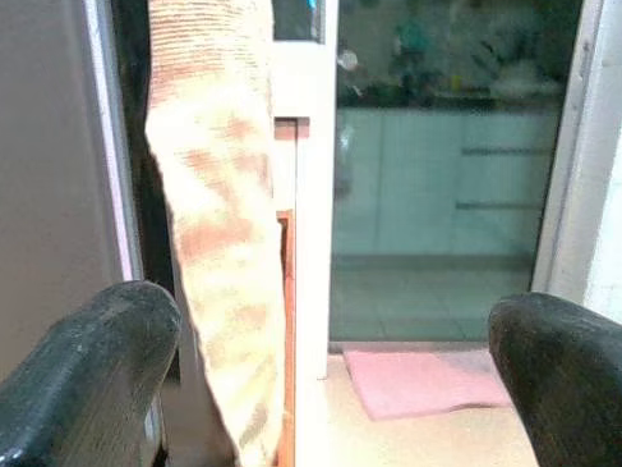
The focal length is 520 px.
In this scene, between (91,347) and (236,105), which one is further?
(236,105)

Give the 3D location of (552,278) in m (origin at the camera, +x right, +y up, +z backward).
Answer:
(0.634, -0.119, -1.393)

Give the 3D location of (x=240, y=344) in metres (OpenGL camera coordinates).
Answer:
(-0.033, -0.051, -0.236)

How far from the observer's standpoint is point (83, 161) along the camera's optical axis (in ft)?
0.69

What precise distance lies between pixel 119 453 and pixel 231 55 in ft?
0.60

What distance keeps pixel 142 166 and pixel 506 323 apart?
161 mm

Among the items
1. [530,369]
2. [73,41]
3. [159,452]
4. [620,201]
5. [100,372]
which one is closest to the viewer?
[100,372]

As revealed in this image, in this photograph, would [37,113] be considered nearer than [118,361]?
No

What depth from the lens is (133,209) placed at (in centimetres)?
21.6

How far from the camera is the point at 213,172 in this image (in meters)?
0.22

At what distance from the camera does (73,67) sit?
0.20 meters

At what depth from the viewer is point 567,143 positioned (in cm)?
131.2

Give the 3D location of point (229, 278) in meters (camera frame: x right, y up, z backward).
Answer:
(-0.037, -0.020, -0.229)

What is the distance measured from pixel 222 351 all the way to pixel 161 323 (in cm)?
14.3

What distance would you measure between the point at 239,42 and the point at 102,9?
6.1 centimetres

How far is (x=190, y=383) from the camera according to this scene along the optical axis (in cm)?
23.7

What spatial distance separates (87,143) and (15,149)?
0.03m

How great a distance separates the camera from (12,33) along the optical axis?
0.20 metres

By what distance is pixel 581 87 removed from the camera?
1.26m

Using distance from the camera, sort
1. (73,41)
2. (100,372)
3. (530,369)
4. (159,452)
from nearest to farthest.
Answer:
(100,372), (530,369), (73,41), (159,452)

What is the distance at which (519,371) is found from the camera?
0.09 meters

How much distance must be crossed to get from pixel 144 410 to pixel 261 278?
17.3cm

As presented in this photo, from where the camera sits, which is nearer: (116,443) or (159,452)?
(116,443)
